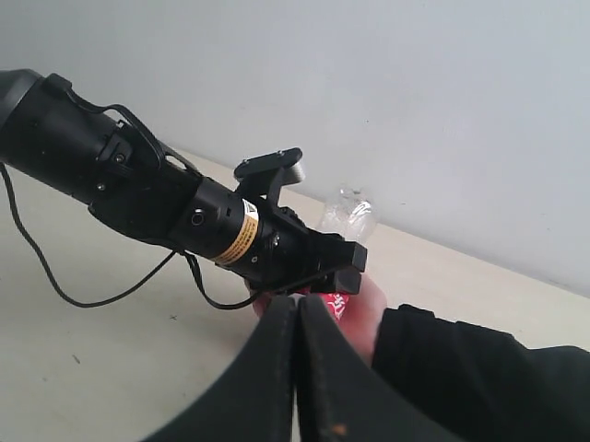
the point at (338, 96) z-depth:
71.7cm
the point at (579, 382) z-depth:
30.8cm
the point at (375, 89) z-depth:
68.7cm
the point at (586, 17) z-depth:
53.9cm
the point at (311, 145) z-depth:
77.7cm
